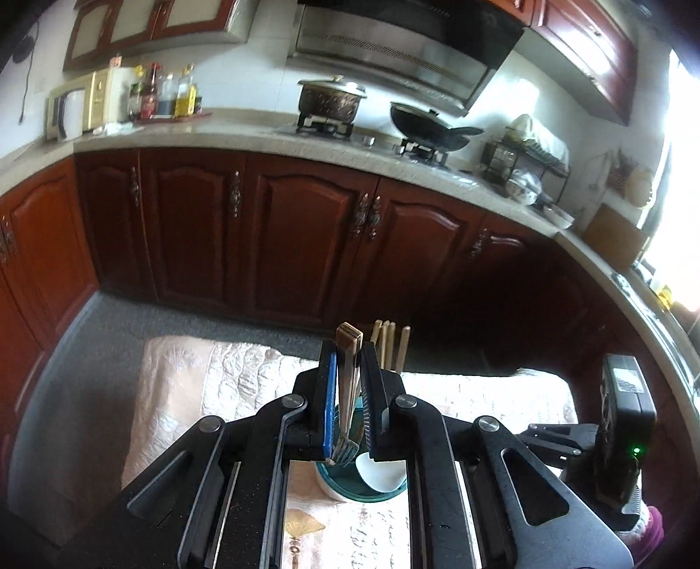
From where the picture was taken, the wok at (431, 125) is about 767 millimeters away.
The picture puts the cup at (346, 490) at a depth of 209 millimeters.
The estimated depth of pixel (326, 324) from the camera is 1115 millimeters.
